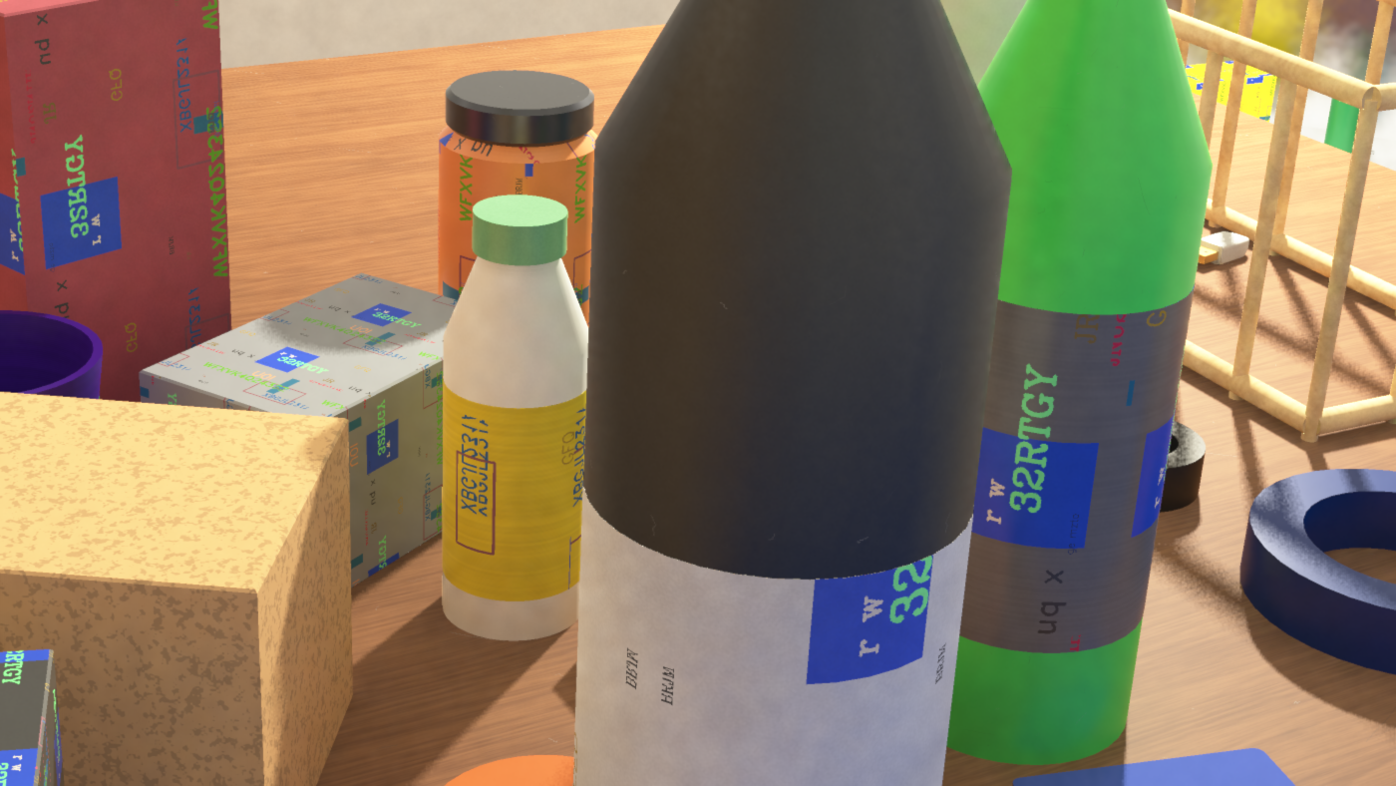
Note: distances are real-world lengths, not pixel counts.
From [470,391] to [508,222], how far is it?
2.21 inches

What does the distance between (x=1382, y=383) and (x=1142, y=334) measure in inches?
15.33

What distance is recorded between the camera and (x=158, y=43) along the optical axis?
2.446 feet

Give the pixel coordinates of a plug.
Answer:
(1222, 247)

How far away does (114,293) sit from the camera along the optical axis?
76.4 cm

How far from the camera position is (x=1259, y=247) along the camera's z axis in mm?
905

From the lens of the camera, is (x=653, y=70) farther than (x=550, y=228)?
No

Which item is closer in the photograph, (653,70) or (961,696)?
(653,70)

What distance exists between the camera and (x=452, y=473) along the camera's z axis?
0.704m

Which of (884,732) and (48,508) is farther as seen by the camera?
(48,508)

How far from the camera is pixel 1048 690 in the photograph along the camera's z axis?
25.81 inches

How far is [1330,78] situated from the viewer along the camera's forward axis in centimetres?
85.3

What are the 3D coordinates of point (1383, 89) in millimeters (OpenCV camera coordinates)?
(266, -118, 838)

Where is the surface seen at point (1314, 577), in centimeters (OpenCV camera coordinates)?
(21.1, 6.3, 73.7)

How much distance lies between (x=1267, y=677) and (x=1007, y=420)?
0.166 meters

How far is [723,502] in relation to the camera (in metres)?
0.441

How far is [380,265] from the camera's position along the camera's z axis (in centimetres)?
102.7

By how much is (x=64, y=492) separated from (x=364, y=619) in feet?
0.517
